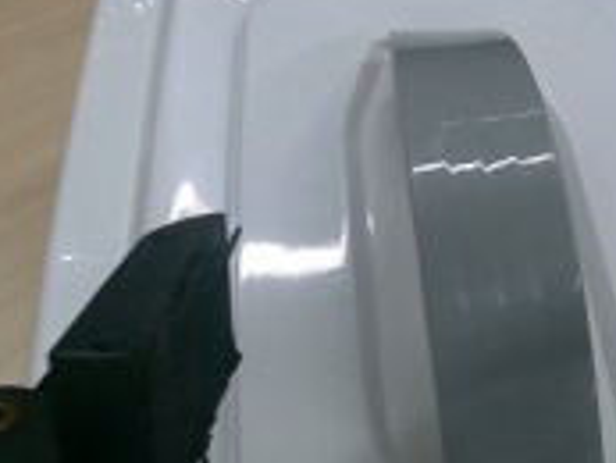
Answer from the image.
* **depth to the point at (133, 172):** 169 mm
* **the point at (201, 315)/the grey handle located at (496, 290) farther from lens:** The grey handle located at (496, 290)
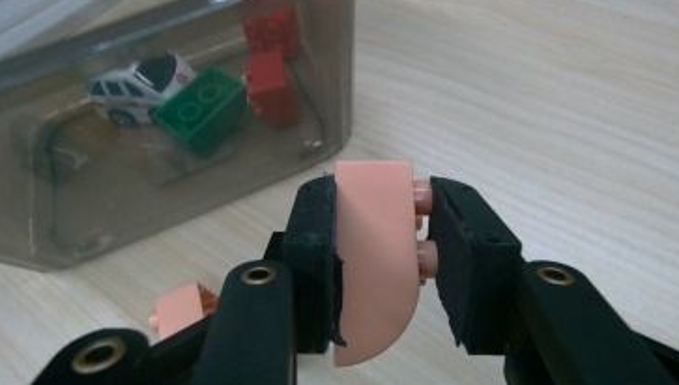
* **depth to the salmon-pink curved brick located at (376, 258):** 95 mm
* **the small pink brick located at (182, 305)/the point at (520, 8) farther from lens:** The point at (520, 8)
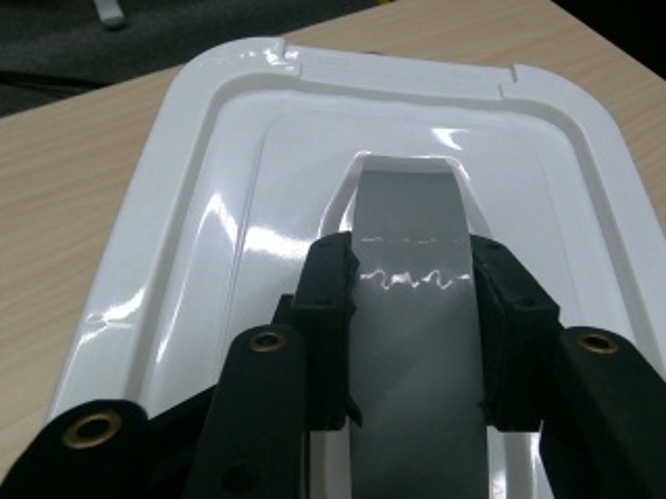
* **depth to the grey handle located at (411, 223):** 112 mm
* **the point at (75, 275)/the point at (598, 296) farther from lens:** The point at (75, 275)
